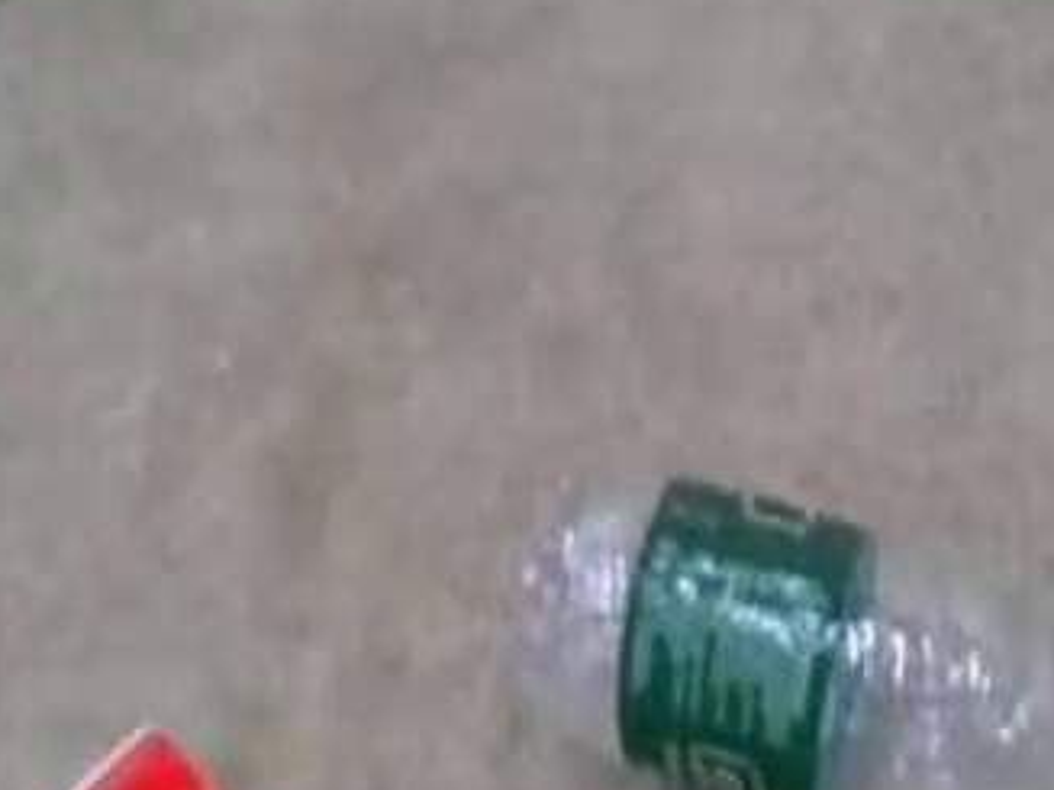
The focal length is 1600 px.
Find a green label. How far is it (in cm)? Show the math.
Position in the image: (752, 582)
Endpoints: (627, 623), (843, 678)
Size in pixels = sqrt((843 - 627)**2 + (678 - 623)**2) = 223 px
True size ~ 5.2 cm
Depth = focal length * true size / size in pixels = 1600 * 5.2 / 223 = 37.3 cm
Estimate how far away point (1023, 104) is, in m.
0.582
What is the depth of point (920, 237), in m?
0.548
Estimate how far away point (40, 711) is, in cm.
49.8
